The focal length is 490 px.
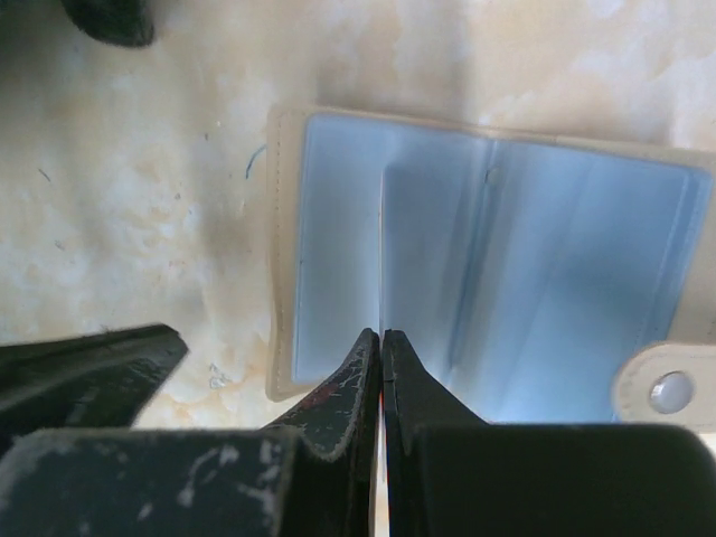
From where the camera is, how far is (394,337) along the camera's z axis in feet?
0.44

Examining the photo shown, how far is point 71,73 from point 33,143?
38 mm

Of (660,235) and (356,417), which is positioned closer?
(356,417)

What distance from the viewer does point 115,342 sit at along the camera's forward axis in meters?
0.17

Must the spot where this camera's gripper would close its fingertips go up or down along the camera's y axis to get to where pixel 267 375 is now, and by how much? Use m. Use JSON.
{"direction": "down", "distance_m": 0.025}

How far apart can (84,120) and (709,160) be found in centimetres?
23.4

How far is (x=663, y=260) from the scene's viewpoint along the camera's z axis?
0.14 meters

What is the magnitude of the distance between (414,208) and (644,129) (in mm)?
81

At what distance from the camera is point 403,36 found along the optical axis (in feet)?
0.55

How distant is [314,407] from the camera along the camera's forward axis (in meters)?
0.09

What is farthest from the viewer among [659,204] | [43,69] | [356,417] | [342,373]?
[43,69]

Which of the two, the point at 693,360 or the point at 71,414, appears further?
the point at 71,414

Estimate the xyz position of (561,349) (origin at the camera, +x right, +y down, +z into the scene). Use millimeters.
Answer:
(72, 29, 166)

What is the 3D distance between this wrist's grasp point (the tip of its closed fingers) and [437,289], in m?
0.04

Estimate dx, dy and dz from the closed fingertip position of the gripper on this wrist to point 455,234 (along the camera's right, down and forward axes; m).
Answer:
(0.028, -0.034, 0.028)

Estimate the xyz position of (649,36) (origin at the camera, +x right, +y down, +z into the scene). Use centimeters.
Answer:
(9.2, -7.4, 14.5)

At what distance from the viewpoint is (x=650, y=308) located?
14.8cm

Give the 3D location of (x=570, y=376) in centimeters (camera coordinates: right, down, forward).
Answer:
(7.5, 3.8, 16.4)

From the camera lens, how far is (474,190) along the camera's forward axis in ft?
0.56

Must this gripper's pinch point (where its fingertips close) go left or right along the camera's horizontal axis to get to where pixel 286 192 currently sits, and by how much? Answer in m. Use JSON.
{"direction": "left", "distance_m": 0.036}

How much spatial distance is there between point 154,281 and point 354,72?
12.5 centimetres

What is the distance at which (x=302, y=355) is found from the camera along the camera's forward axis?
0.20 m

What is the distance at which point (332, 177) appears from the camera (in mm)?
180

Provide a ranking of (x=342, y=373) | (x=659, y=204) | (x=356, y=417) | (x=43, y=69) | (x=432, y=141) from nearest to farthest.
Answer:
(x=356, y=417)
(x=342, y=373)
(x=659, y=204)
(x=432, y=141)
(x=43, y=69)

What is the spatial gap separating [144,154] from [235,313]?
76mm

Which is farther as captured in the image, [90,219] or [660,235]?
[90,219]
